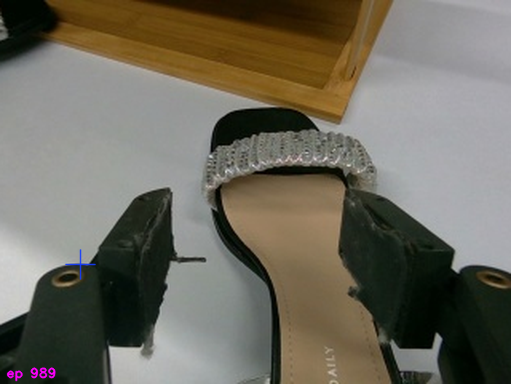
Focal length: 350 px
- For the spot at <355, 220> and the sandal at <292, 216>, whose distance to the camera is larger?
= sandal at <292, 216>
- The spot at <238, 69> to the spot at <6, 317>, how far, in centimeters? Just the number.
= 23.9
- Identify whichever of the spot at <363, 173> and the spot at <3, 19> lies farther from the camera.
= spot at <3, 19>
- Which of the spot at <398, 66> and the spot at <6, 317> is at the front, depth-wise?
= spot at <6, 317>
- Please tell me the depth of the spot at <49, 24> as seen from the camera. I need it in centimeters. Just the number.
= 32.8
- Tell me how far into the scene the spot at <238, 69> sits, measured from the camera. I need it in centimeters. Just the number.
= 28.5
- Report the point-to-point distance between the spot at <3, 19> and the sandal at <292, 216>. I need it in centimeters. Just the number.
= 31.8
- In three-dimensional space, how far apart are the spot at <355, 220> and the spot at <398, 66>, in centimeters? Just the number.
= 23.8
